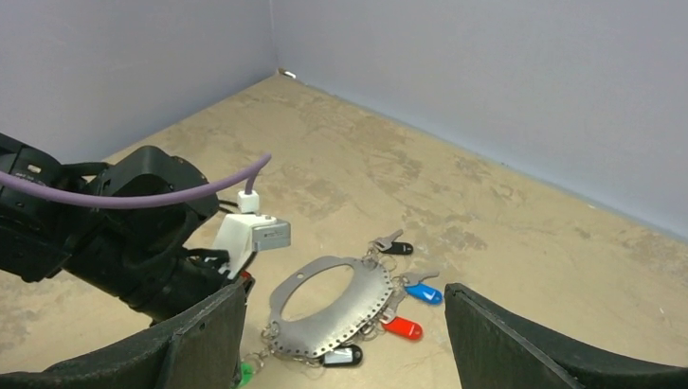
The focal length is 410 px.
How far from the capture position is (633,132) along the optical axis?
57.7 centimetres

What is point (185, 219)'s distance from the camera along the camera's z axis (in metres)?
0.300

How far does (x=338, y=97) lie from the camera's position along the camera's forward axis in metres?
0.884

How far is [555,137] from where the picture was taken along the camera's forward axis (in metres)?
0.653

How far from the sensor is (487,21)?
0.630 m

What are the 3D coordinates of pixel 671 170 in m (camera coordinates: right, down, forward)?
(0.464, -0.034, 0.570)

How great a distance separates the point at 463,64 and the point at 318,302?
460 millimetres

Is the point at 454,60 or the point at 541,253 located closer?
the point at 541,253

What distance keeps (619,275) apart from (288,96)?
26.42 inches

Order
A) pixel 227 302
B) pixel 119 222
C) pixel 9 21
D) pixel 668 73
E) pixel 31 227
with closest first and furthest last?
pixel 227 302 → pixel 31 227 → pixel 119 222 → pixel 668 73 → pixel 9 21

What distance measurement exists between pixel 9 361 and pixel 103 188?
12.06 inches

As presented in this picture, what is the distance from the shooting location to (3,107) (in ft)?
1.974

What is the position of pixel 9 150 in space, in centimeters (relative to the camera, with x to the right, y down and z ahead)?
(-22.1, -2.9, 27.4)

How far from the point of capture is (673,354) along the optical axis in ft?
1.467

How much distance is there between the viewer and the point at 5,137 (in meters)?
0.279

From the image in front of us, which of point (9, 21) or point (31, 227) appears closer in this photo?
point (31, 227)

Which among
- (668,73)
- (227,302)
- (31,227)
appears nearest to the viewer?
(227,302)

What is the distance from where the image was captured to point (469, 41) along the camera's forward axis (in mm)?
664

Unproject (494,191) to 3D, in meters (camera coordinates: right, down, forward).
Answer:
(0.240, -0.004, 0.654)

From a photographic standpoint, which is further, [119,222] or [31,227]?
[119,222]

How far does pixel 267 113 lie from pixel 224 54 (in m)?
0.163

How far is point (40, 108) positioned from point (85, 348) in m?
0.399

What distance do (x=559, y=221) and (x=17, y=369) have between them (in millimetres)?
708
